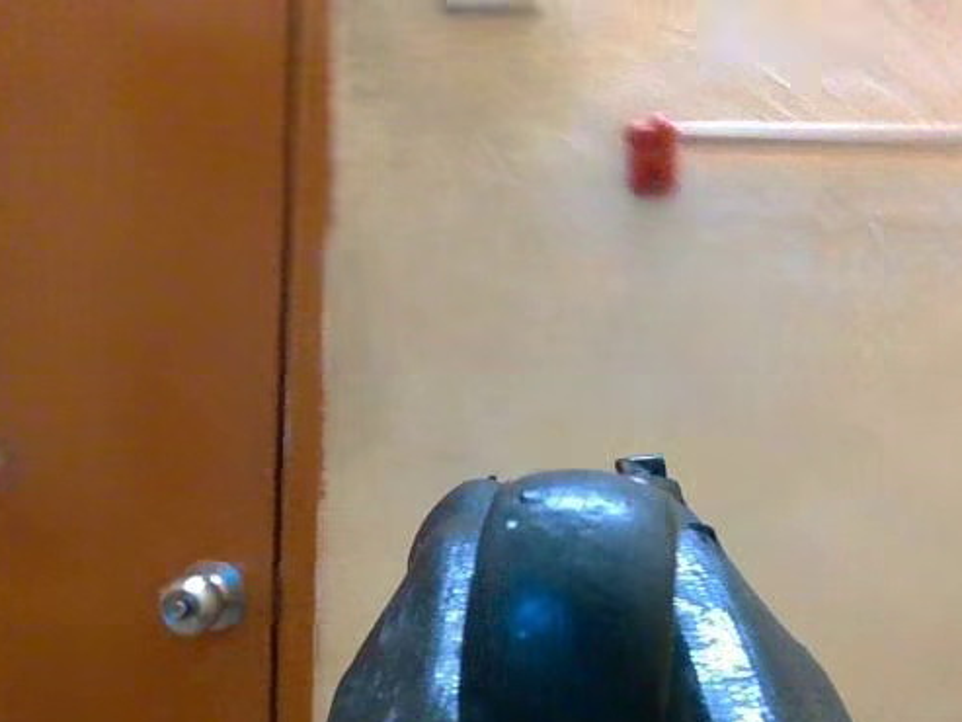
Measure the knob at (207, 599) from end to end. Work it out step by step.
Real size ~ 6.6 cm
Edge pixels: (160, 599), (242, 599)
Size in pixels = 242 - 160 = 82 px
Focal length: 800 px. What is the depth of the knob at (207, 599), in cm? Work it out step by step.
Depth = focal length * real size / size in pixels = 800 * 6.6 / 82 = 64.4 cm
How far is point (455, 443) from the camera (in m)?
0.643
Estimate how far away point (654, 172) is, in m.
0.609
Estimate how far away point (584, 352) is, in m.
0.623
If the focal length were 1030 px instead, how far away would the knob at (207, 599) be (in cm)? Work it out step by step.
Depth = focal length * real size / size in pixels = 1030 * 6.6 / 82 = 82.9 cm
